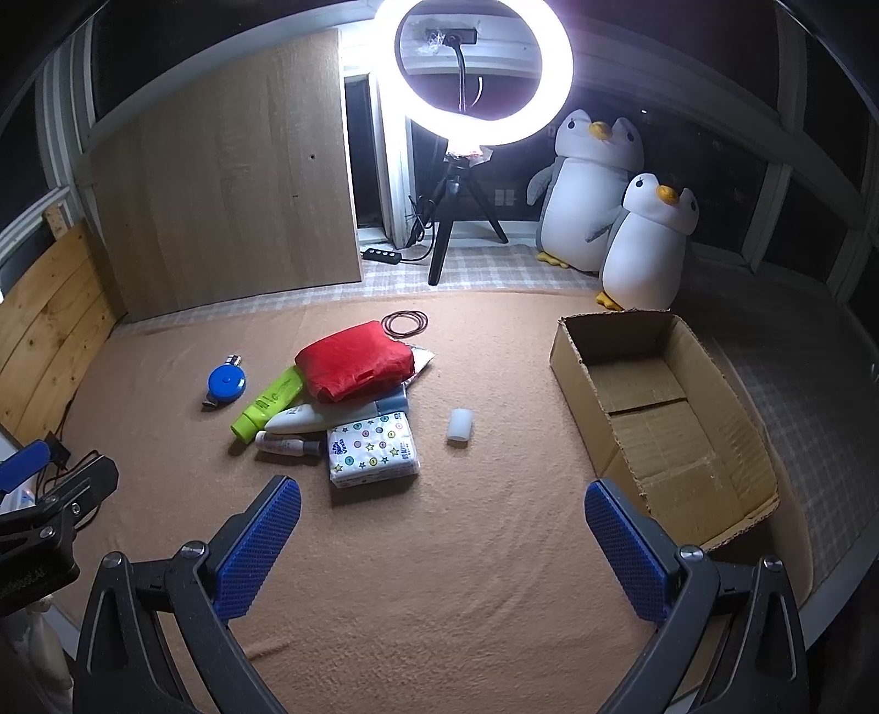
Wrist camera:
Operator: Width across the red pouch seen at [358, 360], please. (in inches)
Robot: ~4.1 inches
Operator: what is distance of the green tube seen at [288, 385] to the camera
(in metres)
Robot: ~0.349 metres
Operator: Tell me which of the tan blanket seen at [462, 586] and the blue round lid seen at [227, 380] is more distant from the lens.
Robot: the blue round lid
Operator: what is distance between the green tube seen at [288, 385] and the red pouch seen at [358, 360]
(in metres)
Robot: ~0.105 metres
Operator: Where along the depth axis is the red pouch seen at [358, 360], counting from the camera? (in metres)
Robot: ~0.306 metres
